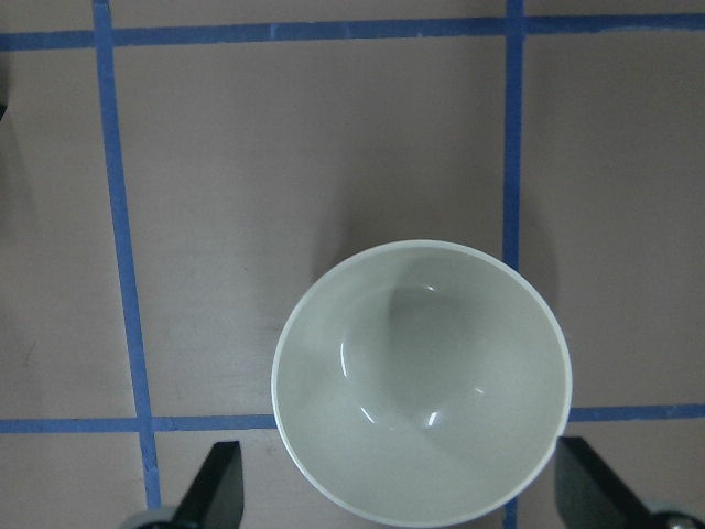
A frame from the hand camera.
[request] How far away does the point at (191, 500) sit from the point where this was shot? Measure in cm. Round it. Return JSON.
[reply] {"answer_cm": 11}
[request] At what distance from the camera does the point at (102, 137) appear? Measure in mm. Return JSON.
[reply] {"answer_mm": 303}
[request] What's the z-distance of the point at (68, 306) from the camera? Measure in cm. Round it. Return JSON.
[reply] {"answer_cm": 32}
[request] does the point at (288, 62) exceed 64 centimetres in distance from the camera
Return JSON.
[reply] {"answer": false}
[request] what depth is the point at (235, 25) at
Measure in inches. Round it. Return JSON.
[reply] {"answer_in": 11}
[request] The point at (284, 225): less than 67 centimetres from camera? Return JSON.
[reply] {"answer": true}
